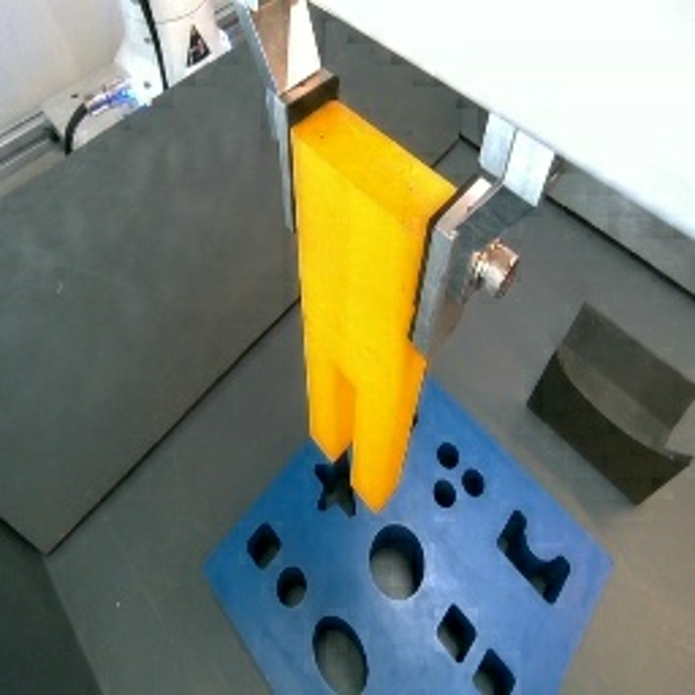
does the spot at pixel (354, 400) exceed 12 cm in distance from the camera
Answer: Yep
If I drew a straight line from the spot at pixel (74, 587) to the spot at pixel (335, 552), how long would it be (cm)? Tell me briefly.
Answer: My estimate is 23.2 cm.
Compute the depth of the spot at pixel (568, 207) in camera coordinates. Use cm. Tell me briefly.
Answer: Estimated at 55.5 cm.
